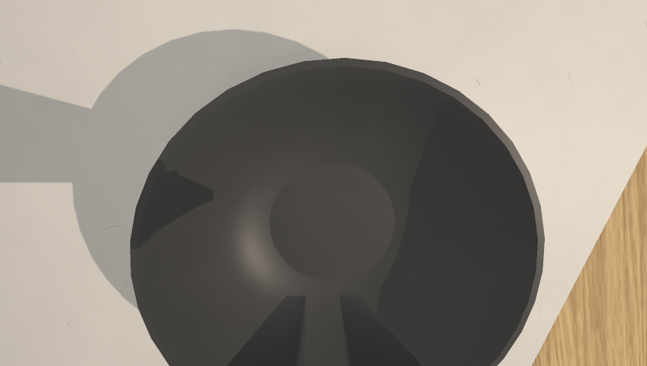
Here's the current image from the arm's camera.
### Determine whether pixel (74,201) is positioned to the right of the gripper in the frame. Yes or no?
No.

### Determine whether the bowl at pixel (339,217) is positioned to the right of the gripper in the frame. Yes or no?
Yes.

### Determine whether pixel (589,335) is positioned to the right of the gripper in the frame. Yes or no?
Yes.

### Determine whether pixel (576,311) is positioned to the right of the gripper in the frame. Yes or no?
Yes.

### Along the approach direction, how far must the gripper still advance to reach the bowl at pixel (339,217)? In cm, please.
Roughly 9.7 centimeters ahead of the tips.

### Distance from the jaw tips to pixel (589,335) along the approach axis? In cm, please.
11.1 centimeters along the approach axis.

